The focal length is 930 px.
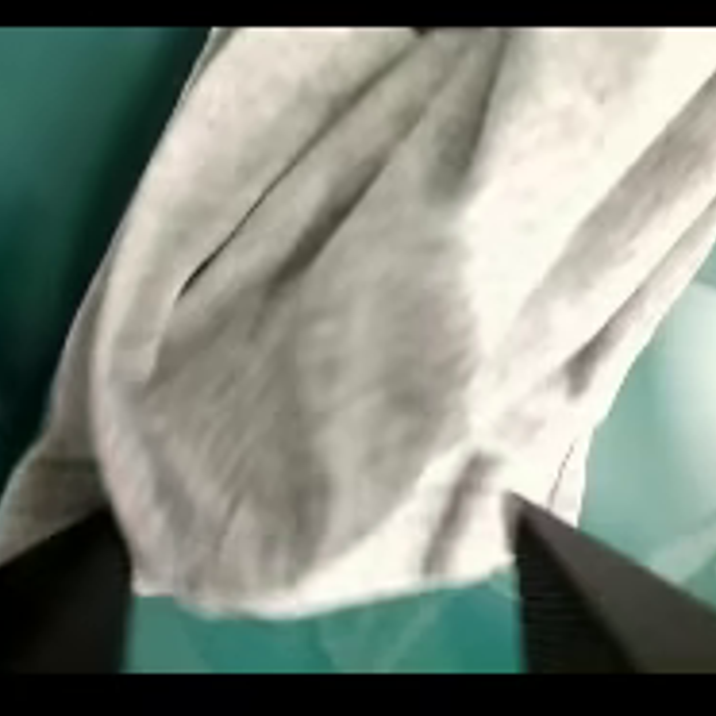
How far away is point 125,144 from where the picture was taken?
0.471 ft

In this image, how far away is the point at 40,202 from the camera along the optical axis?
139 mm

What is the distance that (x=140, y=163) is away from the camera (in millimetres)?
146

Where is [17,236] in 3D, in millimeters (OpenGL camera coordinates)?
(-52, 18, -139)

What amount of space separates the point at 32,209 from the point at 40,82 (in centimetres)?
1.9

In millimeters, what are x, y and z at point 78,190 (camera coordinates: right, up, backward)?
(-43, 26, -142)

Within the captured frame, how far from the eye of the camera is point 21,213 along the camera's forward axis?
13.8cm

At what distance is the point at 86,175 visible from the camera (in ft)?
0.465

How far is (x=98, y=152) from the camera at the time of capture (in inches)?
5.57

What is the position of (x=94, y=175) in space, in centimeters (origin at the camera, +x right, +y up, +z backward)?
(-4.1, 2.8, -14.2)

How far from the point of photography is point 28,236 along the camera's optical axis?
140mm

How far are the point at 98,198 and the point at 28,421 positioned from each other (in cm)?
3.8

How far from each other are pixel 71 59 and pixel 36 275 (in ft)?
0.108

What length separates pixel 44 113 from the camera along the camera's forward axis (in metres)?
0.135

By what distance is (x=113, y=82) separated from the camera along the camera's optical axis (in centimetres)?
13.9
